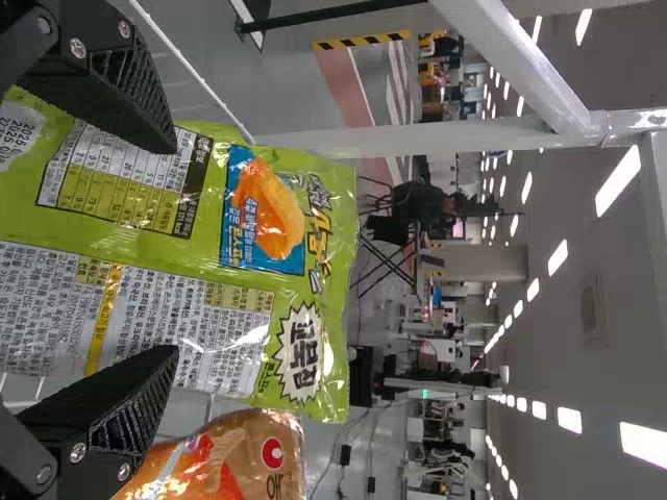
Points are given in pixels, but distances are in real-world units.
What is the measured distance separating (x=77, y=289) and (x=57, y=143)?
0.212 feet

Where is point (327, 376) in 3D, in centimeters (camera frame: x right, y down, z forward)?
(-0.6, 7.5, 23.8)

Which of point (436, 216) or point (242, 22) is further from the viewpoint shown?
point (436, 216)

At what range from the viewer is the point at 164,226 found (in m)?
0.20

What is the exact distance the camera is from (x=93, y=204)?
0.600 feet

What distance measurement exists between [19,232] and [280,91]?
9.730 feet

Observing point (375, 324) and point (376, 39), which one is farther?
point (375, 324)

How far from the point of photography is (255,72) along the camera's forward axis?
8.419 ft

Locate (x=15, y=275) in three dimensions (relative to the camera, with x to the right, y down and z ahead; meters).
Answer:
(-0.133, 0.012, 0.167)

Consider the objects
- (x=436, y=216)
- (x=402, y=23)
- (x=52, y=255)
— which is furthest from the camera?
(x=436, y=216)

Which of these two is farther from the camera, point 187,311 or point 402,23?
point 402,23

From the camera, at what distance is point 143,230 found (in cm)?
19.1

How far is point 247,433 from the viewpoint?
0.716 ft

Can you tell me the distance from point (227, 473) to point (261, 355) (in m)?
0.06

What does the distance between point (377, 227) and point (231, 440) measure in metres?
4.42

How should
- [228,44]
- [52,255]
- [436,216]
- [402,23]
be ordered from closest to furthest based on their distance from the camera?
[52,255] → [228,44] → [402,23] → [436,216]

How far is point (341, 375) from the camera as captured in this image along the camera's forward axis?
0.819 feet

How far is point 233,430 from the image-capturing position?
8.50 inches

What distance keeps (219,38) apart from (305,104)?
4.118 feet

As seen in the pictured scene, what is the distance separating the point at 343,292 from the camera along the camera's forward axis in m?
0.26

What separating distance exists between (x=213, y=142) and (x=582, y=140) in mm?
208

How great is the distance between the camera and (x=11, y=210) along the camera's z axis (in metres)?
0.17

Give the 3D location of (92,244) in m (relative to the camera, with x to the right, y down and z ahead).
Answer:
(-0.109, -0.001, 0.181)
